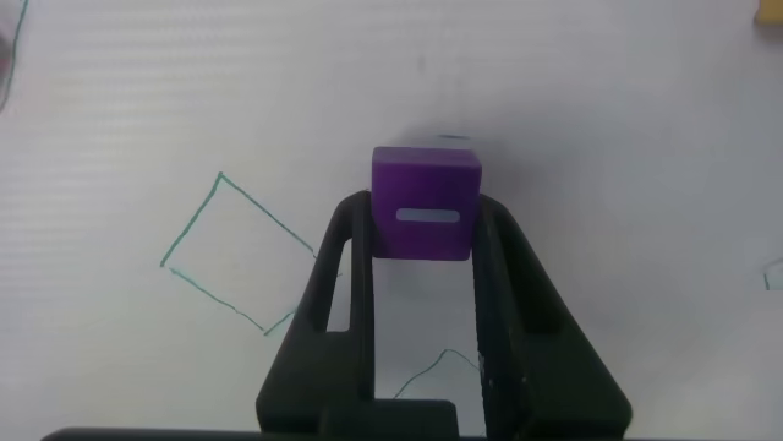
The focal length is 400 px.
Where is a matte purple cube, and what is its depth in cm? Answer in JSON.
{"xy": [425, 178], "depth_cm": 10.8}
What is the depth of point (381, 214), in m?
0.114
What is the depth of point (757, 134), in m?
0.127
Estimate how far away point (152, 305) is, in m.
0.153
